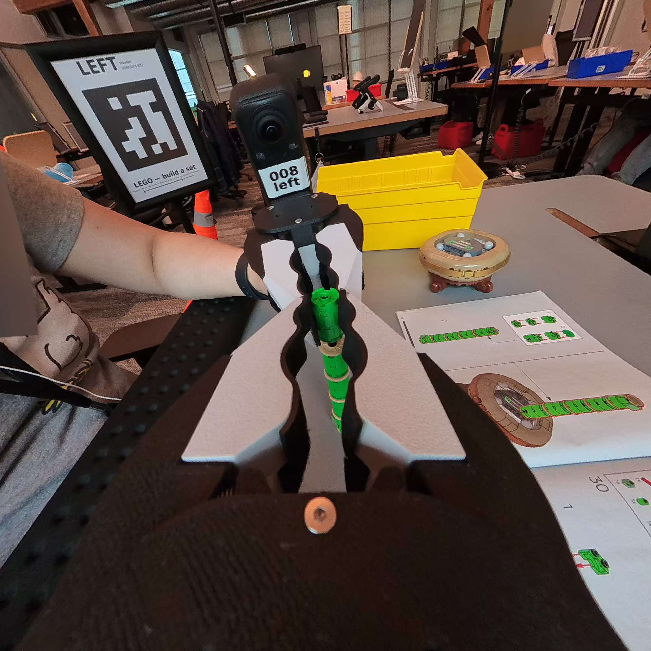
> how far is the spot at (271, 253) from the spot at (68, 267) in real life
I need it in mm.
Close to 306 mm.
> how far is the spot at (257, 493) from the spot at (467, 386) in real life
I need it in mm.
Close to 238 mm.
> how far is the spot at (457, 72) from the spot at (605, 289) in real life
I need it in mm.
Close to 6268 mm.
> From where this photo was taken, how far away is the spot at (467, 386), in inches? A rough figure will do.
About 10 in from the camera.
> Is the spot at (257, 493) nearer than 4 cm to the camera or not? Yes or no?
No
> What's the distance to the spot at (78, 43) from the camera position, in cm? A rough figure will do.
Estimated at 52 cm.
